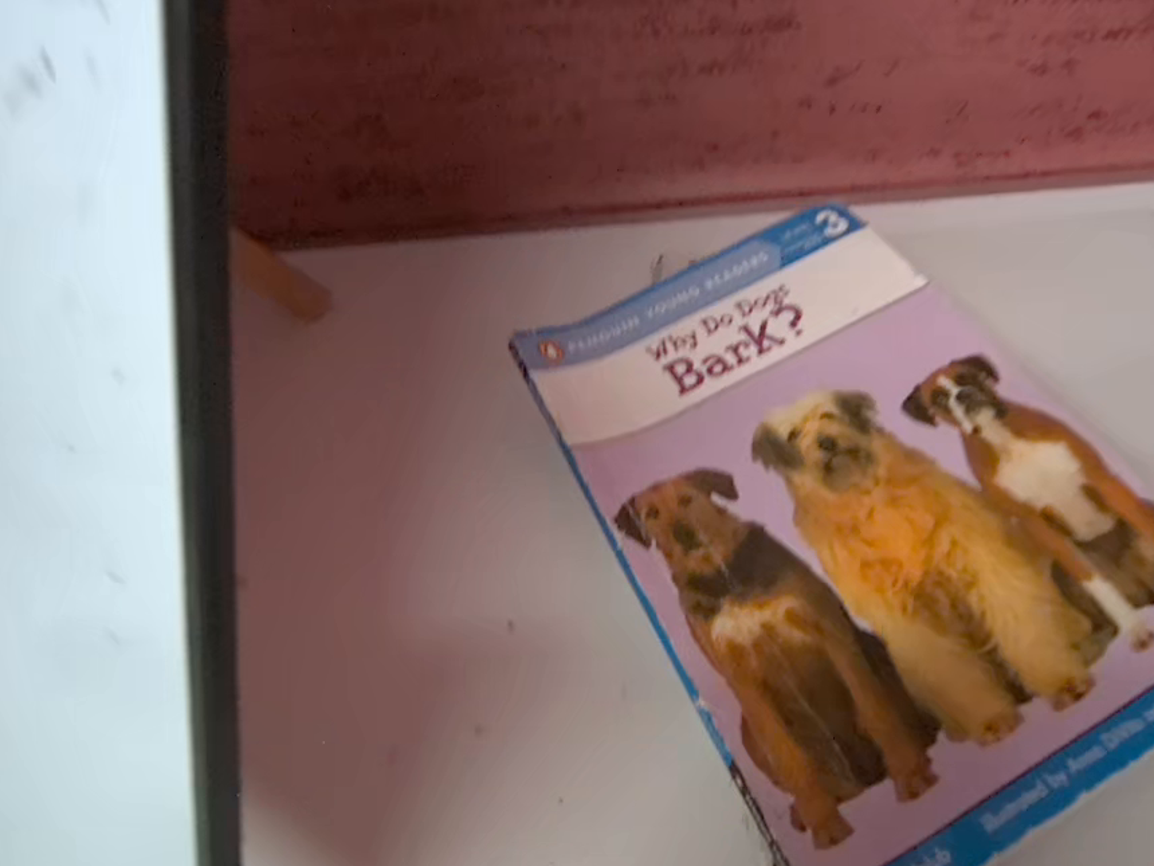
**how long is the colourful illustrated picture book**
roughly 23.2 cm

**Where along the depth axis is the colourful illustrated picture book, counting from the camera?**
roughly 26.6 cm

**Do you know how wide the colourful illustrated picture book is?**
roughly 15.2 cm

